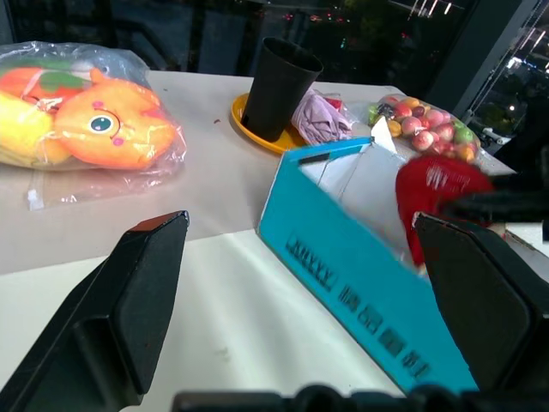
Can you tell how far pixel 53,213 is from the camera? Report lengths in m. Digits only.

0.284

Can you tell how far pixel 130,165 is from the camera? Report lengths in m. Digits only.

0.299

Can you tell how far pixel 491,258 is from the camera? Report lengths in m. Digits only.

0.072

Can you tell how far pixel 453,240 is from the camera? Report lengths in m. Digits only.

0.085

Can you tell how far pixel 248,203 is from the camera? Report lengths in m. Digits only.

0.364

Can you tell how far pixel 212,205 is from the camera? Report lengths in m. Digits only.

0.347

